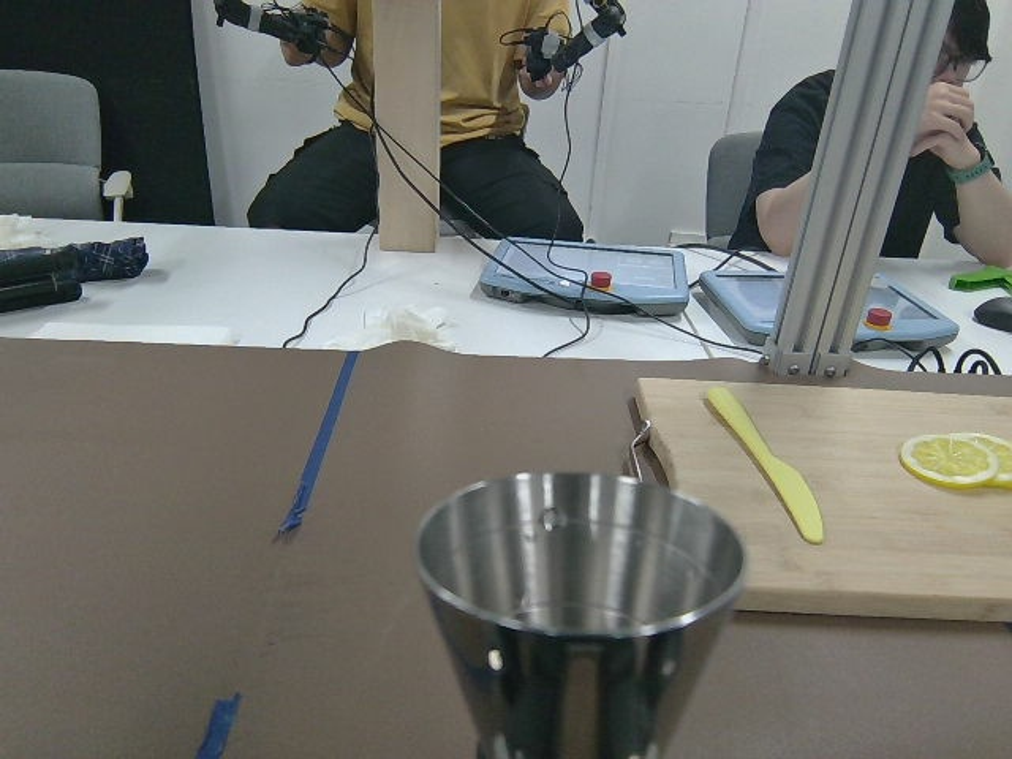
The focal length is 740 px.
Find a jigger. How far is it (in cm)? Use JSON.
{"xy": [581, 592], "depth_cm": 11.8}
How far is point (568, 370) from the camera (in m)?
0.635
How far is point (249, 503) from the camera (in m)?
0.450
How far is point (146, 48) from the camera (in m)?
2.056
